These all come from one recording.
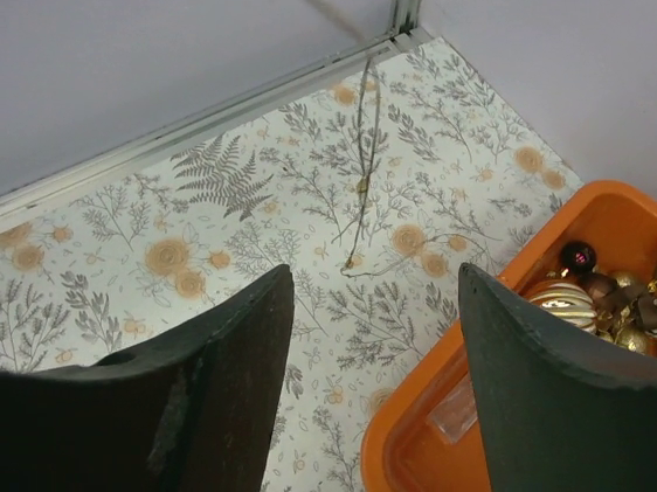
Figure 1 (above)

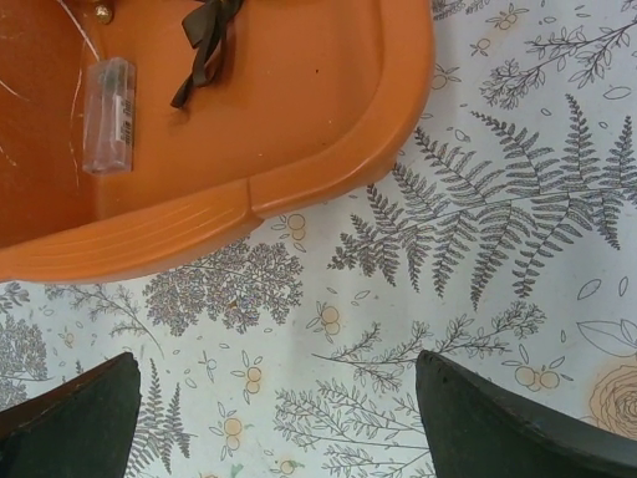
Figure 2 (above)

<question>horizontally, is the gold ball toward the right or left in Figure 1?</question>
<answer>right</answer>
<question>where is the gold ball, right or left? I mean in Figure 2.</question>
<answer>left</answer>
